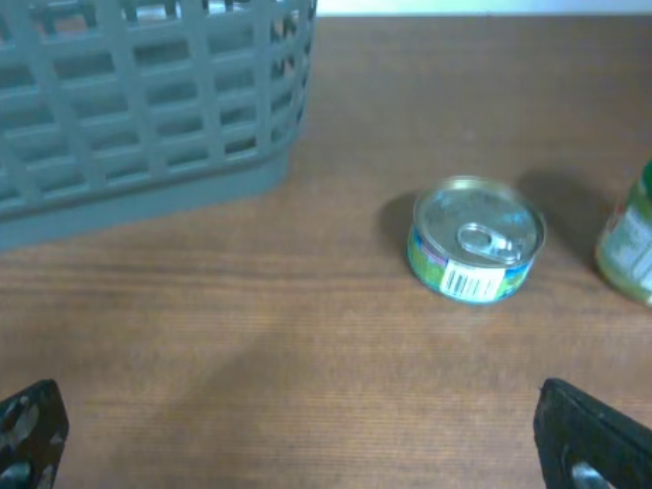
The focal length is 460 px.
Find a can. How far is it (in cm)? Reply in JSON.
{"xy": [478, 229], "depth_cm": 26.5}
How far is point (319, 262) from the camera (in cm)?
29.1
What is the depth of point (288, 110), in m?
0.289
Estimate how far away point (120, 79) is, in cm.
22.8
